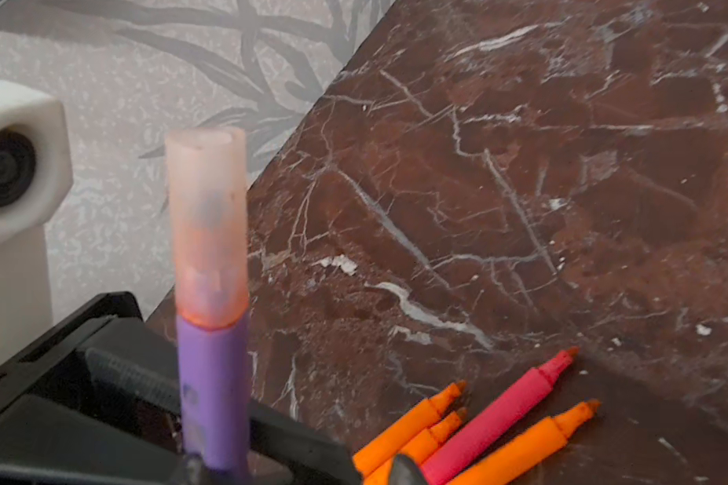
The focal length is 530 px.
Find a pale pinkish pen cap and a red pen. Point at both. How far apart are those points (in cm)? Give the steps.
Pale pinkish pen cap: pixel (206, 153), depth ≈ 10.0 cm
Red pen: pixel (524, 395), depth ≈ 31.3 cm
Gap in the image plane ≈ 19.9 cm
Depth gap = 31.3 − 10.0 = 21.3 cm
Total distance = √(gap in the image plane² + depth gap²) = √(19.9² + 21.3²) = 29.1 cm
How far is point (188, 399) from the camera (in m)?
0.115
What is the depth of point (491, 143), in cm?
47.5
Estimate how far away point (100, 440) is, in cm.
12.1
